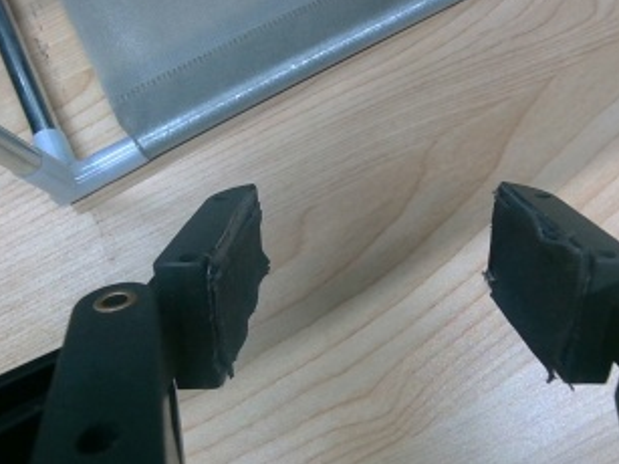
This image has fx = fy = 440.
Of point 97,59 and point 172,319, the more remote from the camera is point 97,59.
Along the camera's viewing axis, point 486,168 is 15.9 cm out.
Relative to the camera, point 39,368 sits at a depth of 7.3 cm.
Measured in 3D, the distance from point 311,265 to point 172,319 is 8.1 cm.
In camera coordinates, point 17,59 has a depth of 18.0 cm.
